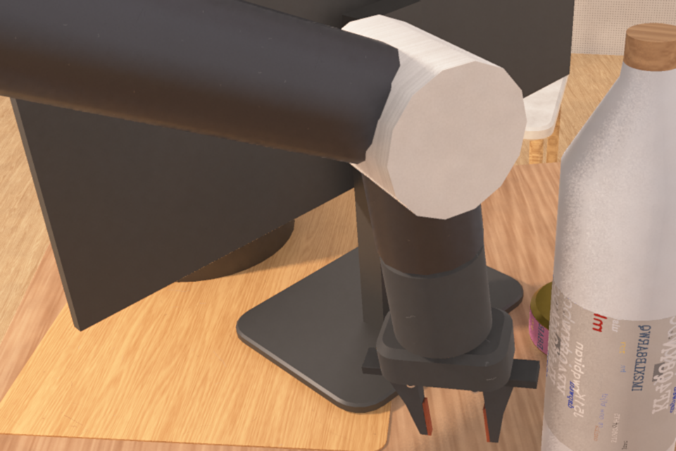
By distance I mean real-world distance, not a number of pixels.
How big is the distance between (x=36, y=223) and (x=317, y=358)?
199.1 centimetres

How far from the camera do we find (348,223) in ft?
3.013

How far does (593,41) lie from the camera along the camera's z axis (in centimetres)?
330.8

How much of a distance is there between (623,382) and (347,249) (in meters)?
0.388

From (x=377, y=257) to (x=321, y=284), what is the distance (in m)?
0.119

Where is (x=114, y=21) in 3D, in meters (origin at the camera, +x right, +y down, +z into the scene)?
(-0.072, -0.066, 0.283)

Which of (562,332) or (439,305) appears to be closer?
(439,305)

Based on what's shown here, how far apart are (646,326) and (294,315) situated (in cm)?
34.2

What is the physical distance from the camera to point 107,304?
1.849ft

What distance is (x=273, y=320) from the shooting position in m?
0.768

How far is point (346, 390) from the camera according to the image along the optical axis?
684 millimetres

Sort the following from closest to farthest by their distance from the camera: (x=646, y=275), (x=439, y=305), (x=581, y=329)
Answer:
(x=439, y=305) → (x=646, y=275) → (x=581, y=329)

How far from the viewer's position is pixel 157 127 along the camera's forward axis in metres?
0.544

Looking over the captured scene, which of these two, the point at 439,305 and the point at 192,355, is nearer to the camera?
the point at 439,305

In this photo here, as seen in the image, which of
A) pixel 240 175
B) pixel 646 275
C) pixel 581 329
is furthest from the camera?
pixel 240 175

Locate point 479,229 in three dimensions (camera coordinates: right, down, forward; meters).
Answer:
(0.066, 0.002, 0.408)

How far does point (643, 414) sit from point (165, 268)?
1.045 ft

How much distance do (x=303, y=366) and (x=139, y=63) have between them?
456 mm

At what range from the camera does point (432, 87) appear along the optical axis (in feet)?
1.108

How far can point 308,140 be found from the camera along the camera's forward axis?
34.2 cm

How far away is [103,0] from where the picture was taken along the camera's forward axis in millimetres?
282

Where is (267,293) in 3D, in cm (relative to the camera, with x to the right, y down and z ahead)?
(-6.6, 6.3, 82.1)

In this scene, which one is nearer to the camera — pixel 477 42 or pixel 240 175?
pixel 240 175
